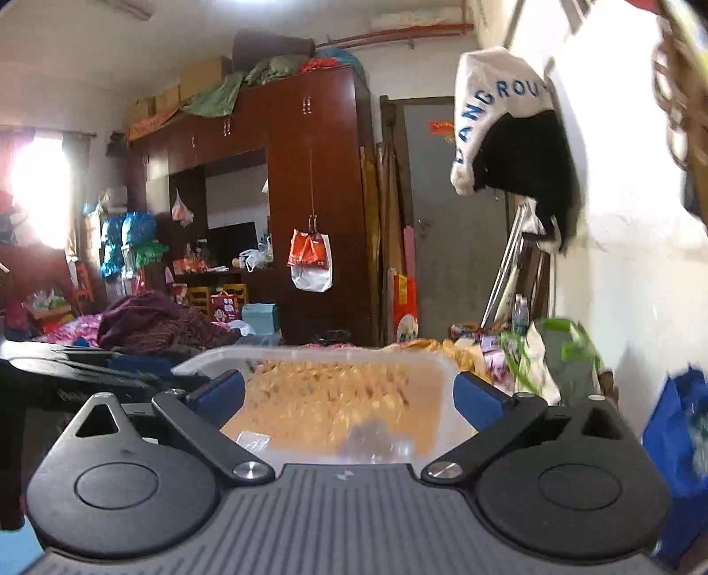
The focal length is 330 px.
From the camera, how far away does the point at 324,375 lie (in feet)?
1.145

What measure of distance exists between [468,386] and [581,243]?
118.0 cm

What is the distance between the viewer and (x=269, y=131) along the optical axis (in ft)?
7.946

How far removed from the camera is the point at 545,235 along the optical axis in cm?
109.2

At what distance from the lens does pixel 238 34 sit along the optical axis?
2.222 m

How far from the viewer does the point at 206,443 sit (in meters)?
0.063

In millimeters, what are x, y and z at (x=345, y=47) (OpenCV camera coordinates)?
(-48, -2364, 2489)

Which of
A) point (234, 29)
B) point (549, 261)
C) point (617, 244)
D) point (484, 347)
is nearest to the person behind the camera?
point (617, 244)

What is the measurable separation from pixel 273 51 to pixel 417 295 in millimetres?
2556

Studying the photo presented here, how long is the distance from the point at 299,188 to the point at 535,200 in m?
1.843

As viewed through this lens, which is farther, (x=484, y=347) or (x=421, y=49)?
(x=421, y=49)

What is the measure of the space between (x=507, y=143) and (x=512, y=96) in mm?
231

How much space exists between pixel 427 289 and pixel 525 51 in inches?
76.41

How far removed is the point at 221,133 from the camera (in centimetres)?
255.2

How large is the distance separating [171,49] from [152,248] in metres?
2.155

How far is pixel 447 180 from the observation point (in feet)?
8.016

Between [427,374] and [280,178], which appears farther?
[280,178]

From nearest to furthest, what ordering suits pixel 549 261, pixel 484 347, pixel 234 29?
pixel 484 347
pixel 549 261
pixel 234 29

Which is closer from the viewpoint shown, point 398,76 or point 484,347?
point 484,347

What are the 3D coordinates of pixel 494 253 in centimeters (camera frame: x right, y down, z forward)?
(115.3, -33.5, 246.3)

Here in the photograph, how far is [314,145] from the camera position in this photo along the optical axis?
7.724 ft

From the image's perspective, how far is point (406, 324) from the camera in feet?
8.468

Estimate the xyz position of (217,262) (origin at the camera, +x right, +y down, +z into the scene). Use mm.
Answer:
(-1297, -326, 3043)
